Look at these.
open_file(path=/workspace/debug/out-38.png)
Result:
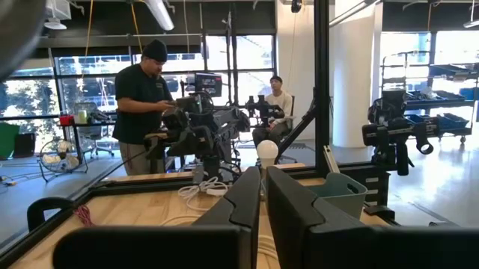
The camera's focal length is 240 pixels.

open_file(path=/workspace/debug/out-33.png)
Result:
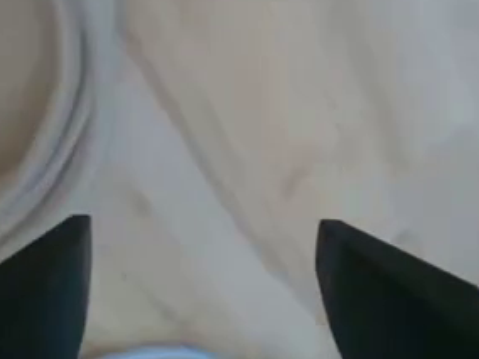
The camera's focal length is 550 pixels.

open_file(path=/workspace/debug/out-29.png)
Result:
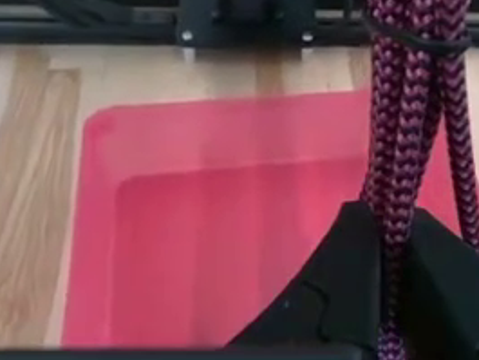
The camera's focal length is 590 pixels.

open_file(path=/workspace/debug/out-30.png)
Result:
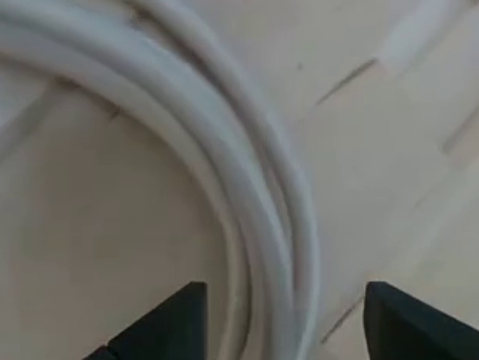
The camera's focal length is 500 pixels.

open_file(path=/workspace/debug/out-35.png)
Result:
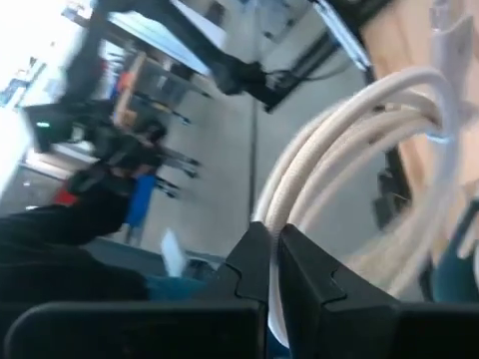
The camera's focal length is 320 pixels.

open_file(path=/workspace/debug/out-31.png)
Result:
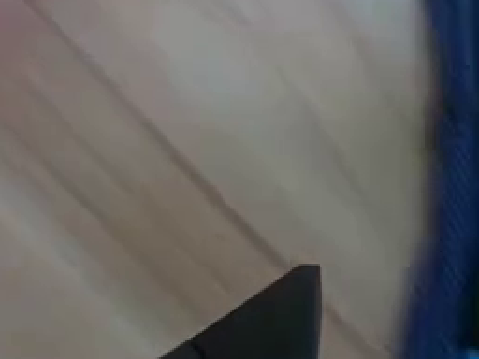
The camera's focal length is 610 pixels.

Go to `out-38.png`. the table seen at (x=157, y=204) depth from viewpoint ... 0.66 m.
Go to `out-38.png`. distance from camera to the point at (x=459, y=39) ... 4.30 m.
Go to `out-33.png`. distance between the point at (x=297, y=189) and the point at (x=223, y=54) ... 0.07 m.
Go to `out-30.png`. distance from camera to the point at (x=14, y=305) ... 0.11 m.
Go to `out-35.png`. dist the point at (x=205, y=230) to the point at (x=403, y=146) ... 2.58 m.
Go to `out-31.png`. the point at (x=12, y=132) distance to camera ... 0.14 m.
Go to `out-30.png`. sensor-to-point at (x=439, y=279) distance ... 0.14 m.
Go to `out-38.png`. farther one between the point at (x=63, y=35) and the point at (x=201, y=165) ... The point at (x=63, y=35).
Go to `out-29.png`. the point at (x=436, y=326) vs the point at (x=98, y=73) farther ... The point at (x=98, y=73).
